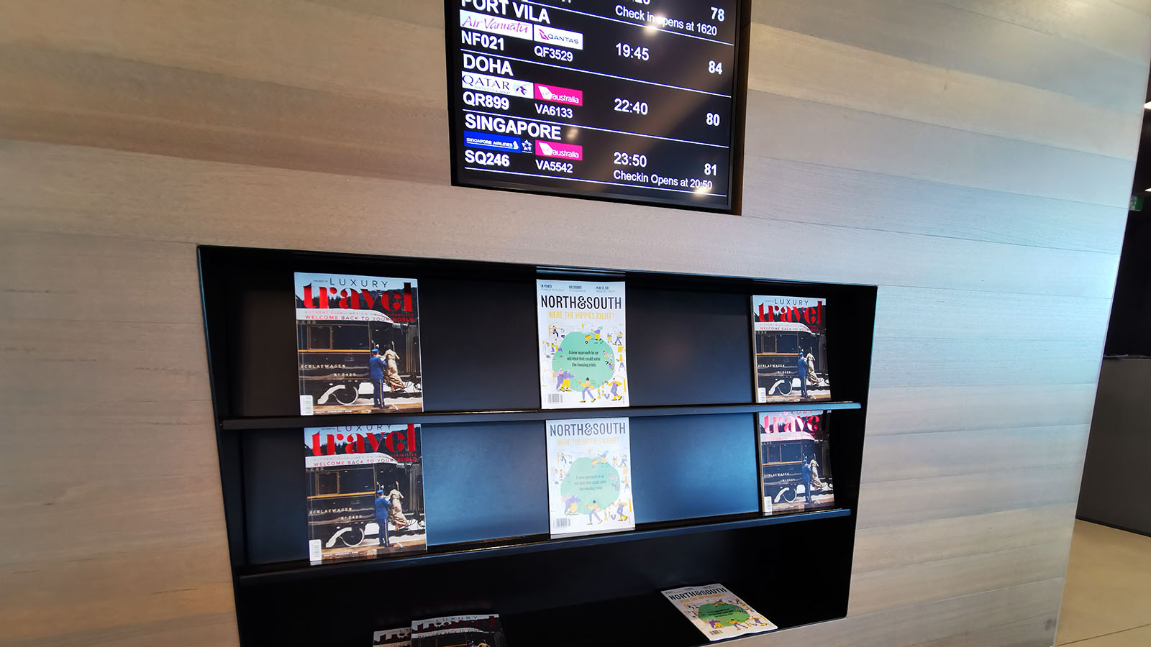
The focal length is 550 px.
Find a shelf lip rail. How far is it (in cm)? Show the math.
Position in the image: (521, 415)
Opposite edges: (221, 425), (857, 402)
Span in pixels = √((857 - 221)² + (425 - 402)²) = 636 px
Real span ≈ 124.3 cm
Distance from the camera = focal length · real span / span in pixels = 550 · 124.3 / 636 = 107.5 cm
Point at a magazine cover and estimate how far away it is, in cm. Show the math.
Position in the image: (357, 344)
Opposite edges: (339, 274), (374, 413)
Span in pixels = √((374 - 339)² + (413 - 274)²) = 143 px
Real span ≈ 28.4 cm
Distance from the camera = focal length · real span / span in pixels = 550 · 28.4 / 143 = 109.2 cm
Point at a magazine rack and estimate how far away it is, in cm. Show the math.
Position in the image: (512, 459)
Opposite edges: (218, 440), (857, 476)
Span in pixels = √((857 - 218)² + (476 - 440)²) = 640 px
Real span ≈ 143.0 cm
Distance from the camera = focal length · real span / span in pixels = 550 · 143.0 / 640 = 122.9 cm
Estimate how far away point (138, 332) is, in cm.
85.8
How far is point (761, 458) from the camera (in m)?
1.36
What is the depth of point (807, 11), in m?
1.12
